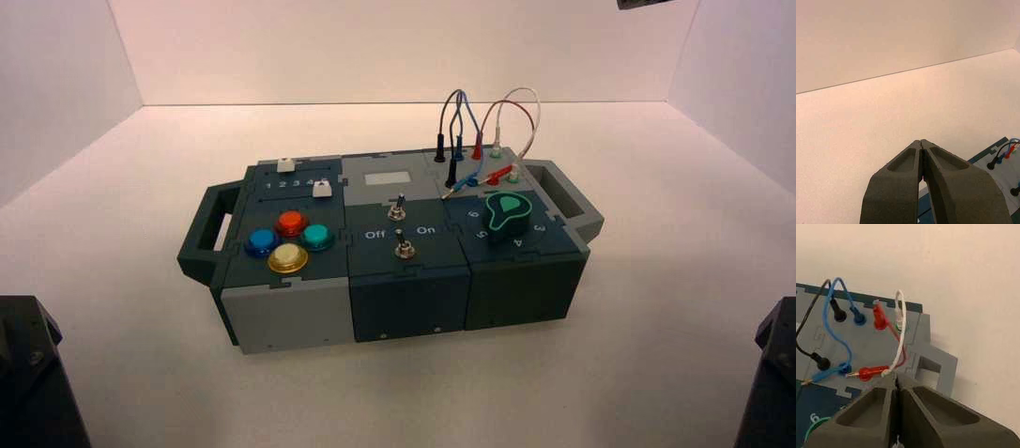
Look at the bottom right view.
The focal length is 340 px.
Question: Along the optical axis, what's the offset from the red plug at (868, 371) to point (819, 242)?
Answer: ~18.6 centimetres

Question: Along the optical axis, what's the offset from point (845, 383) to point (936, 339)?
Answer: ~10.4 centimetres

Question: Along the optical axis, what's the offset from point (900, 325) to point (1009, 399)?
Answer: ~5.3 centimetres

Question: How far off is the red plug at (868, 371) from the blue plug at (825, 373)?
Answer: ~4.3 centimetres

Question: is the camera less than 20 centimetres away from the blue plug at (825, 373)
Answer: no

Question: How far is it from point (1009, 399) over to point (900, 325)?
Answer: ~15.8 centimetres

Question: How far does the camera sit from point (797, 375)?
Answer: ~33.7 centimetres

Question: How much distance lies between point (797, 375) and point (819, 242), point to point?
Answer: ~25.3 centimetres

